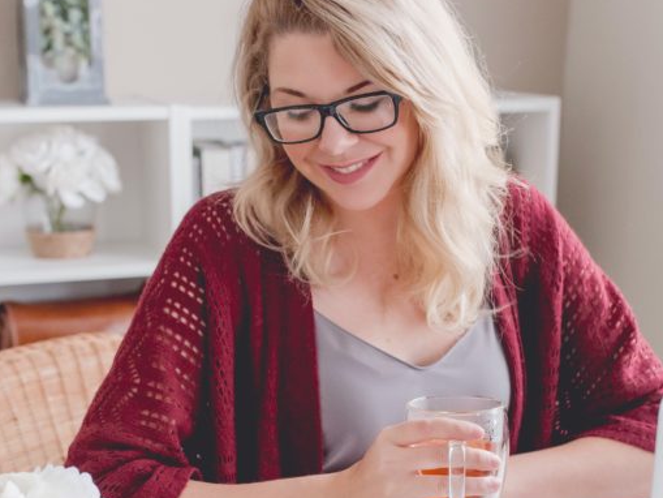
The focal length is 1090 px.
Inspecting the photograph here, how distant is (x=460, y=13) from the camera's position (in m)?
3.03

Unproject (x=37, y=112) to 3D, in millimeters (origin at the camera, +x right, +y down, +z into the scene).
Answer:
(-657, -303, 2419)

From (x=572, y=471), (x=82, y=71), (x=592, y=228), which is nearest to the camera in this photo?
(x=572, y=471)

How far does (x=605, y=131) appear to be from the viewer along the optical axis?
293 cm

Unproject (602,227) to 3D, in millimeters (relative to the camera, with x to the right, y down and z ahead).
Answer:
(734, -58, 2969)

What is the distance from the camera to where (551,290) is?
1.58 meters

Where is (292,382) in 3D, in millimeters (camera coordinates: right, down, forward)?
(-54, 184, 1497)

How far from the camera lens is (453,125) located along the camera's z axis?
1476 millimetres

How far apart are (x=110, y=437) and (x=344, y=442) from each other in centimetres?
34

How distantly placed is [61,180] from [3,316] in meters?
0.38

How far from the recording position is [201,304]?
4.77ft

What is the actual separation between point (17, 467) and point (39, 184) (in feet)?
3.00

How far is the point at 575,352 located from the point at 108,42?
1603mm

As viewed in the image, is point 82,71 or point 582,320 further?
point 82,71

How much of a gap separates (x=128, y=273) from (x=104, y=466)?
1.30 meters

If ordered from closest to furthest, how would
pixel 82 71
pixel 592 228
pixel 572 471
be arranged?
pixel 572 471, pixel 82 71, pixel 592 228

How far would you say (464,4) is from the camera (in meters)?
3.04

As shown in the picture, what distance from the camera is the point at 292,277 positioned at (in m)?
1.50

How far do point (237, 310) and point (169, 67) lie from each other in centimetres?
145

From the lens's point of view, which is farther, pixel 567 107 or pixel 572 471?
pixel 567 107

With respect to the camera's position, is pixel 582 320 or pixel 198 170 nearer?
pixel 582 320

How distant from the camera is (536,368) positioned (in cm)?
160

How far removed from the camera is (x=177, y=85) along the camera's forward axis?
2.82 m
